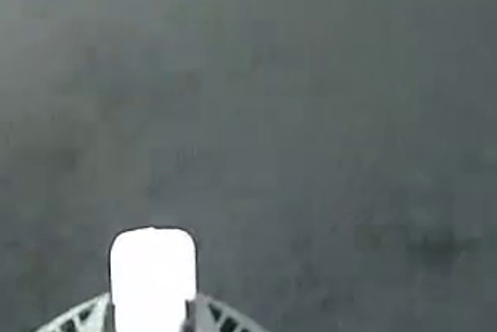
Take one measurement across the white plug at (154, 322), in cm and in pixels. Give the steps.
Real span ≈ 1.2 cm
Endpoints: (114, 322), (183, 322)
Span in pixels = 183 − 114 = 69 px
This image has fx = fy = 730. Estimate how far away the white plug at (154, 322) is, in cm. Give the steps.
Depth = focal length × real span / span in pixels = 730 × 1.2 / 69 = 12.7 cm
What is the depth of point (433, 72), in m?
0.283
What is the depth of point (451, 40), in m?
0.290
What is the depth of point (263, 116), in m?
0.290
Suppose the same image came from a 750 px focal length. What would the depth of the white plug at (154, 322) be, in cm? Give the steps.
Depth = focal length × real span / span in pixels = 750 × 1.2 / 69 = 13.0 cm
